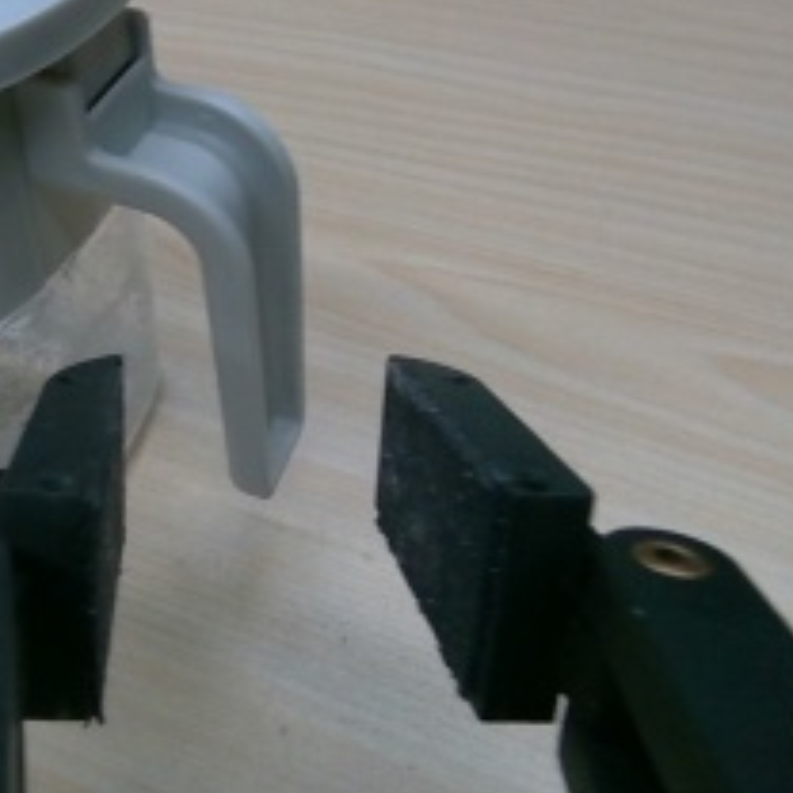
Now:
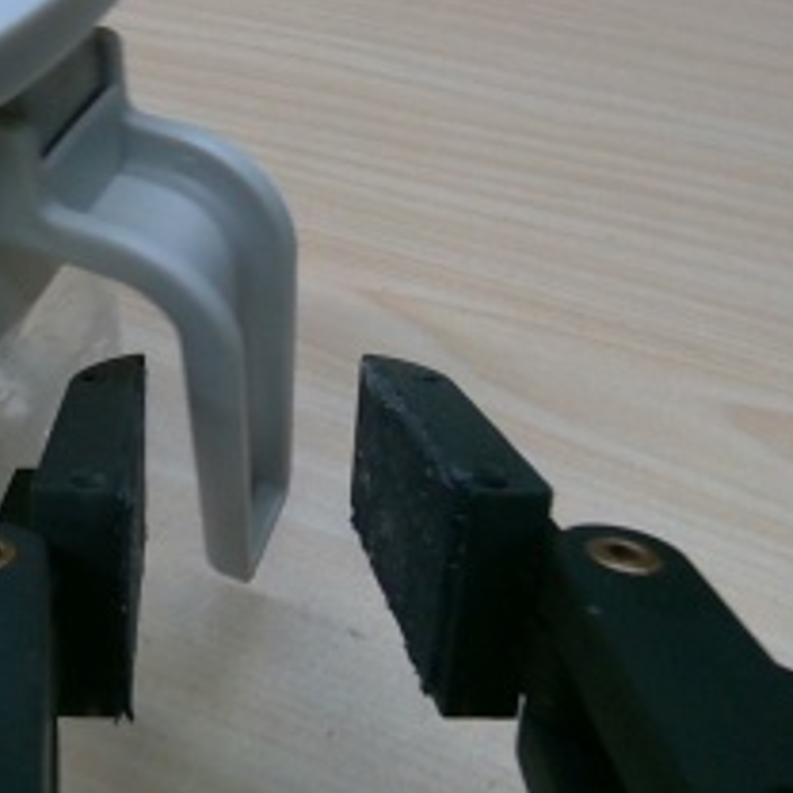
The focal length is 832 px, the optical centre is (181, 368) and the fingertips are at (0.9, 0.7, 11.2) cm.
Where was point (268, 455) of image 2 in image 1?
[282, 387]
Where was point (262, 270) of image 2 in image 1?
[270, 206]
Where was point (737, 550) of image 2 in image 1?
[721, 482]
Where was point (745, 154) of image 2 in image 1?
[742, 132]
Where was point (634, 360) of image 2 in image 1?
[629, 319]
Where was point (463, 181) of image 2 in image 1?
[468, 162]
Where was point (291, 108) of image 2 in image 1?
[309, 102]
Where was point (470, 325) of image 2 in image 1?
[475, 290]
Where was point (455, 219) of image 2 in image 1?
[461, 197]
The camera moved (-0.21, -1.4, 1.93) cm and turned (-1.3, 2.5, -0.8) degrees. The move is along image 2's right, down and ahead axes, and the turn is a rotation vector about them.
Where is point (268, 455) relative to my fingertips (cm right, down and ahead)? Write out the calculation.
Match in image 1: (282, 387)
Lens distortion: small
Corrected for the turn = (282, 387) rotated by (1.3, -2.5, 0.8) degrees = (245, 369)
Shift in y = 369 − 455 = -86 px
Pixels from centre = 369 − 368 = 1 px
Depth = (focal length × move down − pixels from centre × move ahead) ÷ shift = (832 × (-1.4) − 1 × 1.93) ÷ (-86) = (-1164.8 − 1.93) ÷ (-86) = -1166.73 ÷ (-86) = 13.6 cm
Right of the camera = (x − centre x) × depth ÷ focal length = (268 − 181) × 13.6 ÷ 832 = 1.4 cm
Down from the camera = (y − centre y) × depth ÷ focal length = (455 − 368) × 13.6 ÷ 832 = 1.4 cm
Offset = (right, down, depth) − fingertips = (1.4, 1.4, 13.6) − (0.9, 0.7, 11.2) = (0.5, 0.7, 2.4) cm
If I closed now, would that point be between the fingertips? no
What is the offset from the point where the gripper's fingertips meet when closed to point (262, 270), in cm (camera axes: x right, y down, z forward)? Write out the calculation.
Match in image 1: (270, 206)
Lens distortion: small
Corrected for the turn = (270, 206) rotated by (1.3, -2.5, 0.8) degrees = (236, 188)
Shift in y = 188 − 270 = -82 px
Pixels from centre = 188 − 368 = -180 px
Depth = (focal length × move down − pixels from centre × move ahead) ÷ shift = (832 × (-1.4) − (-180) × 1.93) ÷ (-82) = (-1164.8 − (-347.4)) ÷ (-82) = -817.4 ÷ (-82) = 10.0 cm
Right of the camera = (x − centre x) × depth ÷ focal length = (262 − 181) × 10.0 ÷ 832 = 1.0 cm
Down from the camera = (y − centre y) × depth ÷ focal length = (270 − 368) × 10.0 ÷ 832 = -1.2 cm
Offset = (right, down, depth) − fingertips = (1.0, -1.2, 10.0) − (0.9, 0.7, 11.2) = (0.1, -1.9, -1.2) cm
If I closed now, would that point be between the fingertips? no
